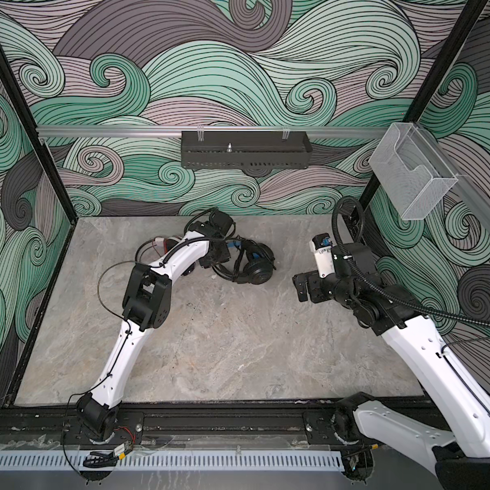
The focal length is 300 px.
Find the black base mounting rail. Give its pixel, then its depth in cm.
(217, 430), 76.1 cm
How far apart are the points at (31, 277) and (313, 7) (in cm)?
113.4
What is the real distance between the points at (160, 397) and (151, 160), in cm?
78.2
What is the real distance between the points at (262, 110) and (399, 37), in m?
0.391
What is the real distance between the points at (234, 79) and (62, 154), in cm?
64.6
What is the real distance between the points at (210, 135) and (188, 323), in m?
0.612
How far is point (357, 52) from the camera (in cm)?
82.9
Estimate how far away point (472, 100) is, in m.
0.758
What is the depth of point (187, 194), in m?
1.202
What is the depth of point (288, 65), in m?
0.847
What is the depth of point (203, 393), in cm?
80.9
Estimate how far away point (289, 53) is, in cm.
83.2
